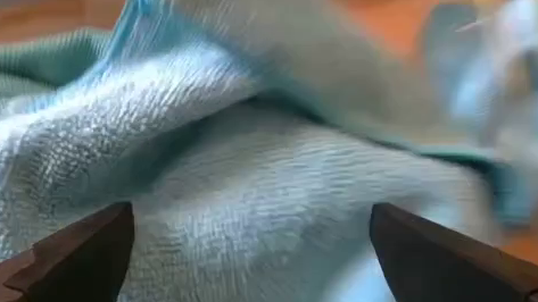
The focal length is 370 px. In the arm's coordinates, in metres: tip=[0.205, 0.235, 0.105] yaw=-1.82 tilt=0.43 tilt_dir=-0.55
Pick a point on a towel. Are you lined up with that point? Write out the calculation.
Towel: pixel (232, 115)
Spot straight below the gripper: (249, 218)
Gap right in the image ~ -0.003 m
Gap up in the image ~ 0.036 m
Image right, in the arm's axes = (cos(yaw), sin(yaw)) = (cos(-1.82), sin(-1.82)) = (-0.247, -0.969)
Image up, in the arm's axes = (-sin(yaw), cos(yaw)) = (0.969, -0.247)
Move = gap right * image right + gap up * image up = -0.003 * (-0.247, -0.969) + 0.036 * (0.969, -0.247) = (0.036, -0.006) m
Target = tip + move = (0.205, 0.235) + (0.036, -0.006) = (0.241, 0.229) m
Distance to move = sqrt(0.036**2 + (-0.006)**2) = 0.036 m
Lined up (within 0.02 m)? 0.036 >= 0.02, so no
